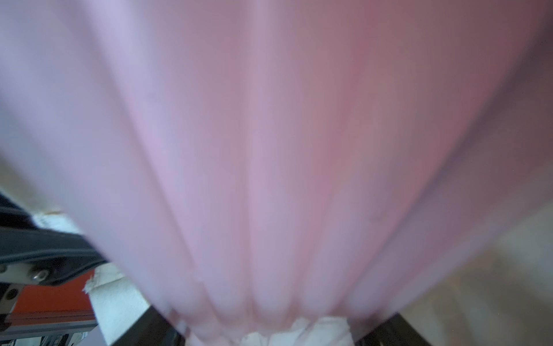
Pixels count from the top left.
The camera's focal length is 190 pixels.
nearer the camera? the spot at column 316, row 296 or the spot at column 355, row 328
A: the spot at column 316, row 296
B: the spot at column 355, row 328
B
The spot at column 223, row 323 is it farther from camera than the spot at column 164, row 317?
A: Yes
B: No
A
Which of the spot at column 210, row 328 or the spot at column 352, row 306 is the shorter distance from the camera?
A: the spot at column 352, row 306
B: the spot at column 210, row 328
B
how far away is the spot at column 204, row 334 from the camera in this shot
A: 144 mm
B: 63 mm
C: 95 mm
B
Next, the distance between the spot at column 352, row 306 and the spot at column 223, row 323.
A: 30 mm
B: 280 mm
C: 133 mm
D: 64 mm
C
